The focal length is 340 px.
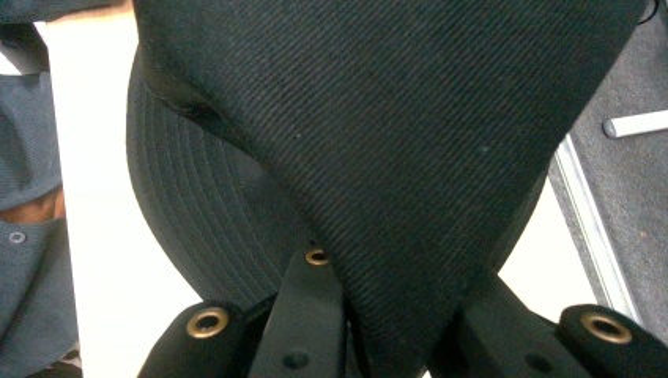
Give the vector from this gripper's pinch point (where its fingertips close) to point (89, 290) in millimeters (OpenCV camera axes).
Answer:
(-275, 105, 257)

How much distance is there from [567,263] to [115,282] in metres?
0.55

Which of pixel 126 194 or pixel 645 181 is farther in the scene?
pixel 645 181

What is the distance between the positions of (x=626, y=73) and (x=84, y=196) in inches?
68.93

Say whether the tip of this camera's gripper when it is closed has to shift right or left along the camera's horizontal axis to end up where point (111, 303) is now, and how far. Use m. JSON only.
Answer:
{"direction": "left", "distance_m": 0.251}

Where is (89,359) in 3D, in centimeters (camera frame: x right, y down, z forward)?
(-25.5, 17.9, 35.5)

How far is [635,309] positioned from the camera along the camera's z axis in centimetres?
114.1

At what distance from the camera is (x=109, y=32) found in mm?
440

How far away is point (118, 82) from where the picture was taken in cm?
42.8

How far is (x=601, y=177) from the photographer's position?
3.958ft

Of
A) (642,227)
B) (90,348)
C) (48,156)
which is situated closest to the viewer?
(90,348)

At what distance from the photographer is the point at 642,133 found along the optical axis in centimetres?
125.3

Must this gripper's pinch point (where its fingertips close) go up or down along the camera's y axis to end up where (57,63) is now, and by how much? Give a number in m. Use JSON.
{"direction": "up", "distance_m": 0.162}

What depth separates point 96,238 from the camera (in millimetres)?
383

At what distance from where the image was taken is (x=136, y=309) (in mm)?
373

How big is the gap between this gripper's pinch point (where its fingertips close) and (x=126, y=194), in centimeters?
38.1

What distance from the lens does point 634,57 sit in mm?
1335

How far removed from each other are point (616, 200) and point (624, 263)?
0.715 feet

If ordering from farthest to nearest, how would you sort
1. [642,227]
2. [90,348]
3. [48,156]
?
[642,227], [48,156], [90,348]

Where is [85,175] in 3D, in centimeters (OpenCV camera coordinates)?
(-28.9, -1.5, 39.6)

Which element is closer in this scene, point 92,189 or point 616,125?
point 92,189

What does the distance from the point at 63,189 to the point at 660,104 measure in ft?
6.00

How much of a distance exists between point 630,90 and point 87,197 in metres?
1.72

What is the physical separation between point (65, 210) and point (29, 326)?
0.14 meters

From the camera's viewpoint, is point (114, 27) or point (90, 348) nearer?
point (90, 348)

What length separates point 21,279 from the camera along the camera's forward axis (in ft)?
1.23

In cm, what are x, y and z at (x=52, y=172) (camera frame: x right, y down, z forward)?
(-34.0, -2.0, 41.1)
